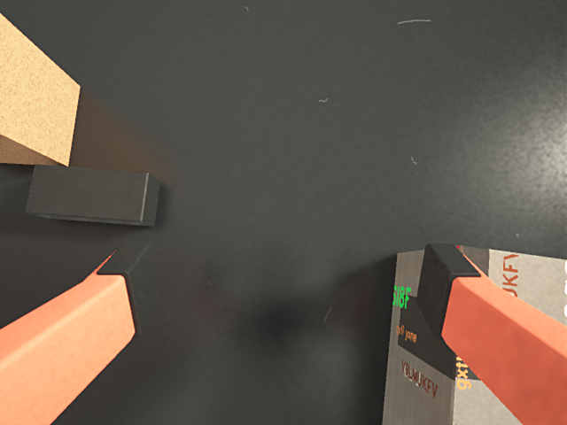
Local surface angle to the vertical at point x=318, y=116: 90°
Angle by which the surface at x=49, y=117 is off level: 90°
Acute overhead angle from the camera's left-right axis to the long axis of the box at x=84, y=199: 4°
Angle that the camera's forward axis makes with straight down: 9°
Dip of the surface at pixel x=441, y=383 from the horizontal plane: 90°
